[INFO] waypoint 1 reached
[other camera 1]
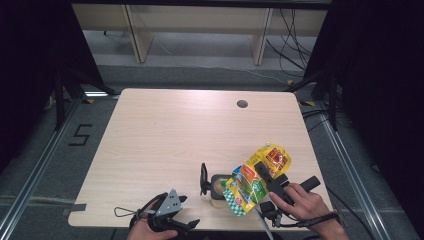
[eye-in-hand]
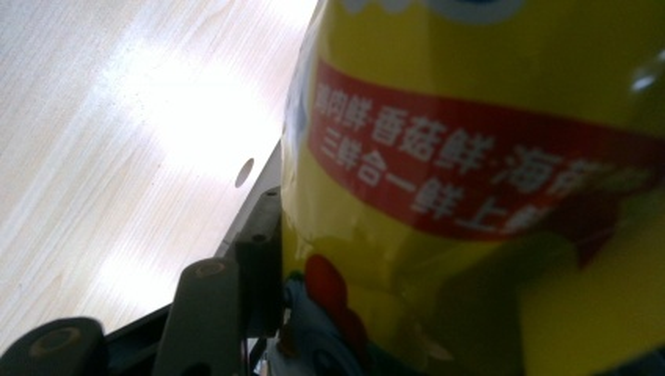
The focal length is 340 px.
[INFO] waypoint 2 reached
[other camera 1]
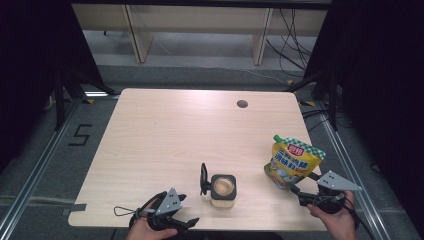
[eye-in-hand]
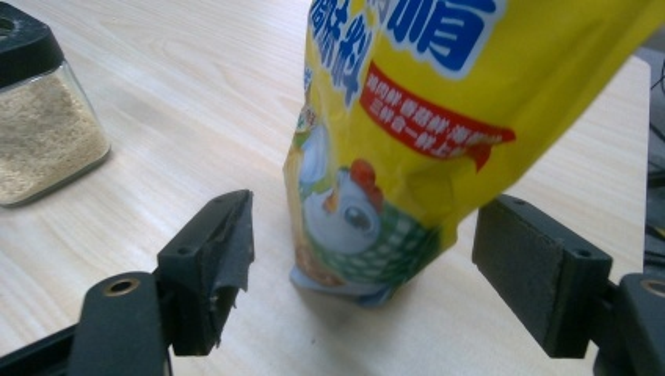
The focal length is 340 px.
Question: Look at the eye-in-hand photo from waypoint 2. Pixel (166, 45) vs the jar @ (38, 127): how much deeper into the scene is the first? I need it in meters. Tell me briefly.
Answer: Pixel (166, 45) is farther by 0.146 m.

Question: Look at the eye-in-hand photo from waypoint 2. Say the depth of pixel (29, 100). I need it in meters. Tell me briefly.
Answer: I'd say 0.180 m.

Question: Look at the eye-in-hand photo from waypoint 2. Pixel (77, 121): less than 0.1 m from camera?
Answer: No

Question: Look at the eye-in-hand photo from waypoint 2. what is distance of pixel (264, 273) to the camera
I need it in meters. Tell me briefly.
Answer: Pixel (264, 273) sits about 0.178 m away.

